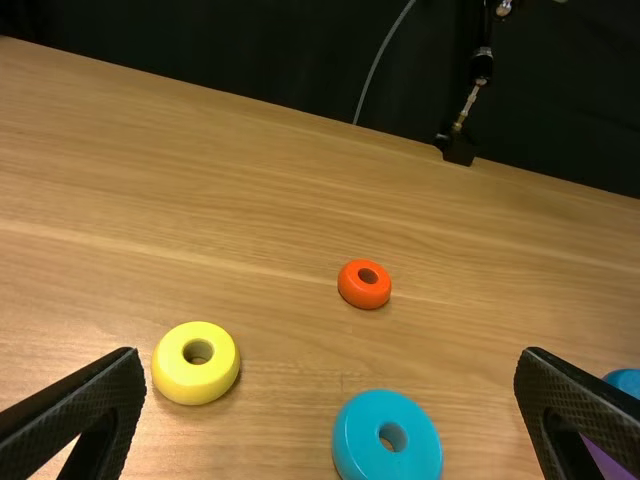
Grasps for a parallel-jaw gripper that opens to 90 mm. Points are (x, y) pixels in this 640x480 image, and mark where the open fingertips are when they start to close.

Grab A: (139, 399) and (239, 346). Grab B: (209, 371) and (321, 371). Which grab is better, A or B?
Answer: A

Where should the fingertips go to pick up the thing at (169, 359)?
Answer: [[132, 369], [255, 372]]

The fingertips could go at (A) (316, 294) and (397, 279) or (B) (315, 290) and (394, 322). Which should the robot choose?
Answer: A

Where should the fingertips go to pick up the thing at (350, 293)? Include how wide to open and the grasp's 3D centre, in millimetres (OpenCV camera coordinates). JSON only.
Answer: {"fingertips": [[326, 272], [399, 307]], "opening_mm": 65, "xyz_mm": [31, 42, 317]}

